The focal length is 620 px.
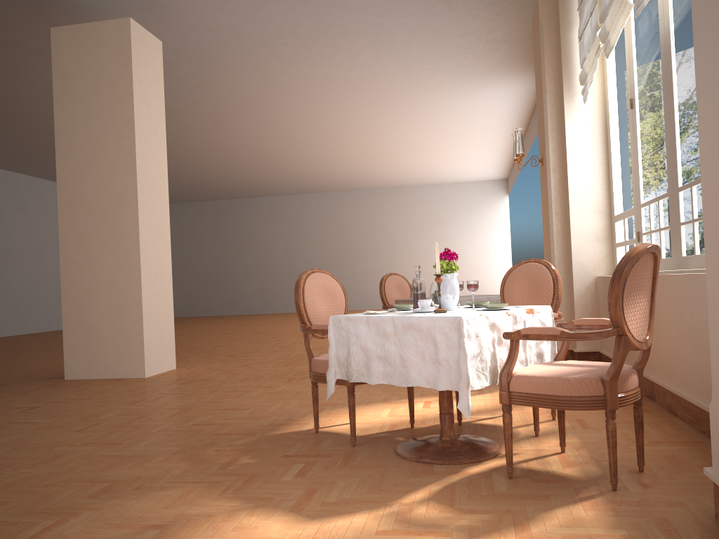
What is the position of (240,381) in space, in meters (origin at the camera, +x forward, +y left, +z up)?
(5.64, 1.08, -0.95)

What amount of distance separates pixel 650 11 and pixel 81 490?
4.36m

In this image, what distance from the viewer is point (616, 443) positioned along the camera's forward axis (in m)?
2.34

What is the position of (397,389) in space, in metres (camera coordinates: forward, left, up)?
(4.81, -0.29, -0.87)

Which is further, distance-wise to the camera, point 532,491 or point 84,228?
point 84,228

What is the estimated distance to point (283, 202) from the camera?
69.4 feet

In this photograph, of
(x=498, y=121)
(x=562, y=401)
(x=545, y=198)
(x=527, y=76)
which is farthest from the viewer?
(x=498, y=121)

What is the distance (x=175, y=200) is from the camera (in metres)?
21.1

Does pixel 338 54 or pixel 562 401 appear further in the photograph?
pixel 338 54

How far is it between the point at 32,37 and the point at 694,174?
7.47 metres

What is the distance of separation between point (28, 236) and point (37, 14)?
10.1 m

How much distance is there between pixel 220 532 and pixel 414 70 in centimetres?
833

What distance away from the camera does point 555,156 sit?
5.75 m

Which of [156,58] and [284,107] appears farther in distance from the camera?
[284,107]

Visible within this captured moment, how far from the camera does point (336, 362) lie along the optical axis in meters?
3.00

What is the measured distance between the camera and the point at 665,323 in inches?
142

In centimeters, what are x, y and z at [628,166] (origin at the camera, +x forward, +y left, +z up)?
(488, -211, 87)

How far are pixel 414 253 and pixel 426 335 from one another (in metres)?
17.9

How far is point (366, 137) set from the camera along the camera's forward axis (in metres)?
13.4

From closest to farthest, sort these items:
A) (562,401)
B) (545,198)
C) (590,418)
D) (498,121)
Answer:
(562,401)
(590,418)
(545,198)
(498,121)

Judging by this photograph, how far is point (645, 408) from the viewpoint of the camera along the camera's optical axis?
12.3ft

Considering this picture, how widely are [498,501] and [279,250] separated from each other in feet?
63.1

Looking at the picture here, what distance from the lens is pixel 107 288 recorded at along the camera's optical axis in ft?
20.6
